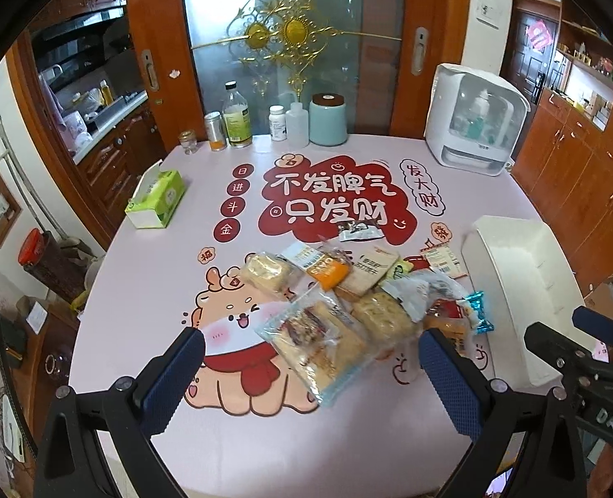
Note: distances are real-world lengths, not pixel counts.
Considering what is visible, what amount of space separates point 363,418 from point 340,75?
805 mm

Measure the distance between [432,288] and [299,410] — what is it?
0.243m

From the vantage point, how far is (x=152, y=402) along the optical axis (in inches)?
2.37

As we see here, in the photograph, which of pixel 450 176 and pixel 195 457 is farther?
pixel 450 176

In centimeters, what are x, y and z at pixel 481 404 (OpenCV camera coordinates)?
(5.4, 4.7, 5.4)

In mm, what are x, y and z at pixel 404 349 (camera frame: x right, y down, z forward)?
(143, 146, 334)

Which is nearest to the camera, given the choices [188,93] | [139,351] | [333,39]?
[139,351]

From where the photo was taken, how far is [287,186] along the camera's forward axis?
558mm

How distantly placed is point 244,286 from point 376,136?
59.5 cm

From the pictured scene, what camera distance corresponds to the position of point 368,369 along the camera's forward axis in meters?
0.320

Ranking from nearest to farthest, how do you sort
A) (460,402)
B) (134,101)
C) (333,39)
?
(460,402) → (333,39) → (134,101)

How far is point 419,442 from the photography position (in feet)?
0.807

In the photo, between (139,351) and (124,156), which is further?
(124,156)

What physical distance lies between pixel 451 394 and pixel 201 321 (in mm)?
374

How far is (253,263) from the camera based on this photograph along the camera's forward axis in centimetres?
40.0

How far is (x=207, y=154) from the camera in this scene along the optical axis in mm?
675

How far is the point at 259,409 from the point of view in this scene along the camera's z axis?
28.9cm

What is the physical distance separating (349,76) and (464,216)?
0.503m

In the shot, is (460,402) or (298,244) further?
(298,244)

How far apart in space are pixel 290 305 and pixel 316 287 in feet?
0.157

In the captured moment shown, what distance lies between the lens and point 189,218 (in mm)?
509

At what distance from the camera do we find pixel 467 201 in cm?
53.3

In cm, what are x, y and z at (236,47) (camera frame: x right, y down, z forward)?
(-19.5, -56.6, 52.8)
